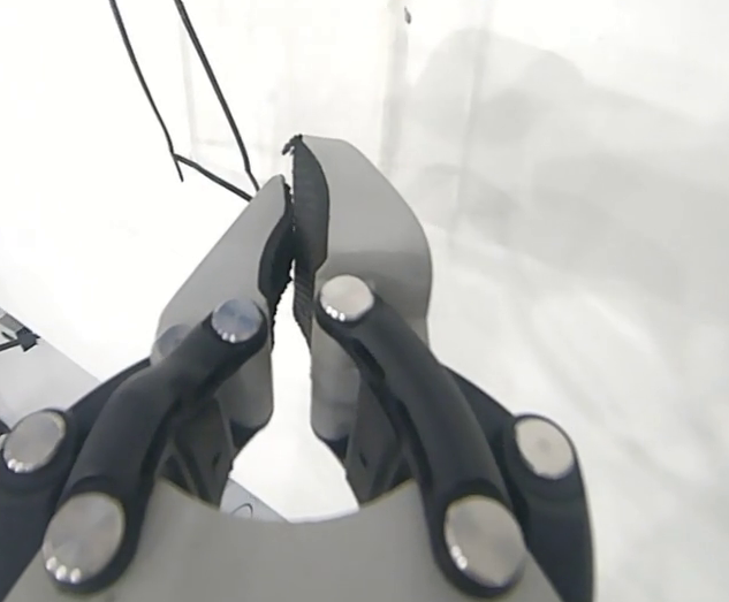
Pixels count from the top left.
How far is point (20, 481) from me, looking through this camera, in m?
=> Close to 0.067 meters.
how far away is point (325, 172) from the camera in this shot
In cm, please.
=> Maybe 9.9 centimeters.
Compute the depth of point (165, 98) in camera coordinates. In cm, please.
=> Depth: 19.0 centimeters.
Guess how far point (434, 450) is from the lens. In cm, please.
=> It's about 7.1 centimeters away.
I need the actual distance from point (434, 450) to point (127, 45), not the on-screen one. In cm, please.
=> Best guess: 18.7 centimeters.
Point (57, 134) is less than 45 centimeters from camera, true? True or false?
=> True.
